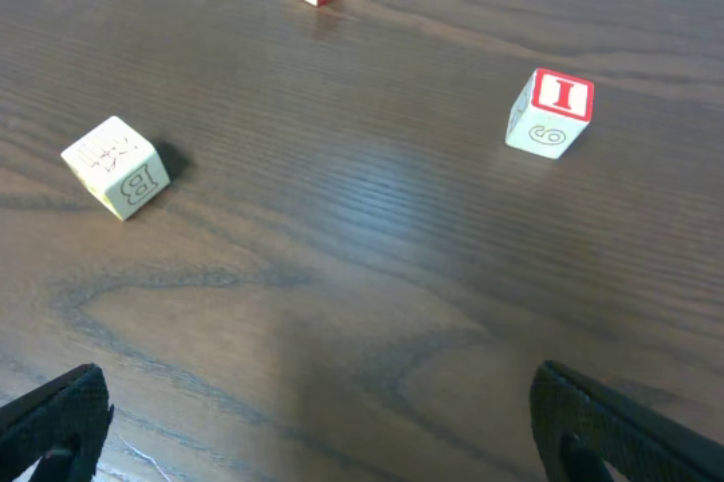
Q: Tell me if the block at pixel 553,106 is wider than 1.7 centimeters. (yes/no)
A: yes
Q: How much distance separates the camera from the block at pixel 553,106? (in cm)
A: 21.1 centimeters
